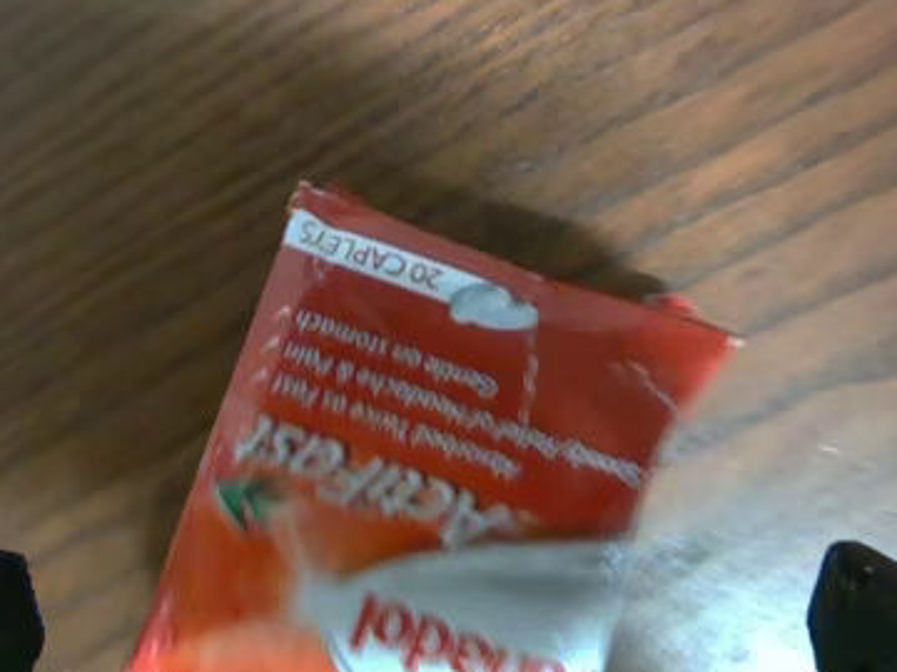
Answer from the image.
In the tool frame, the up-or-down offset from the tool line to the red packet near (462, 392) is 9 mm up.
The left-right offset of the red packet with respect to the end effector is 9 mm right.
The along-axis distance from the fingertips to the red packet works out to 29 mm.
